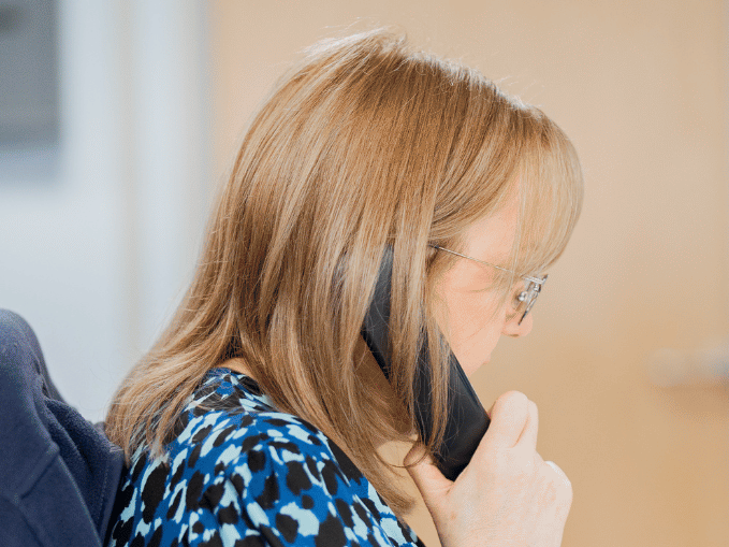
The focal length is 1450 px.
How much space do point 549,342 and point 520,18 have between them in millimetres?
594

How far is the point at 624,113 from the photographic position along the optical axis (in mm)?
2672

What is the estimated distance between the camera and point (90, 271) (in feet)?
8.67

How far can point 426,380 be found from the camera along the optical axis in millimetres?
1127

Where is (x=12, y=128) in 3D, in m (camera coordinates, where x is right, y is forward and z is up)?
(-0.61, 2.60, 0.25)

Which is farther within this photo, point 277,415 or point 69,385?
point 69,385

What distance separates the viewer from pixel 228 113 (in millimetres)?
2653

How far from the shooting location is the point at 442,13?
2.66 metres

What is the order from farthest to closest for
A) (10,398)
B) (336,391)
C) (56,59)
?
1. (56,59)
2. (336,391)
3. (10,398)

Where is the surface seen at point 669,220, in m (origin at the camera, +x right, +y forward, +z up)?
(0.57, 2.68, 0.10)

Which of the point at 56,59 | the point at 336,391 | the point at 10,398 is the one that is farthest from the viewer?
the point at 56,59

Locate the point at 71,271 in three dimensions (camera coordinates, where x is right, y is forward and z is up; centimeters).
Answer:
(-52, 264, 0)

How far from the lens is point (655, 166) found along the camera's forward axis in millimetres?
2674

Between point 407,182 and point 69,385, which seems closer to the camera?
point 407,182

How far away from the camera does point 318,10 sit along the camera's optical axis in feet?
8.72

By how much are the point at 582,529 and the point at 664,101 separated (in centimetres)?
81

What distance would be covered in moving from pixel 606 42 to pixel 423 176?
65.6 inches

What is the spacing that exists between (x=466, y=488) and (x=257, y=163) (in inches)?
11.7

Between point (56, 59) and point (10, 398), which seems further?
point (56, 59)

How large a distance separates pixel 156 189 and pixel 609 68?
0.85m

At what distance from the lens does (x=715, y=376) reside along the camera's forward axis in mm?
2661

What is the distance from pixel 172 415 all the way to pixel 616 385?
172 centimetres

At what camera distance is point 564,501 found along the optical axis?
3.83ft
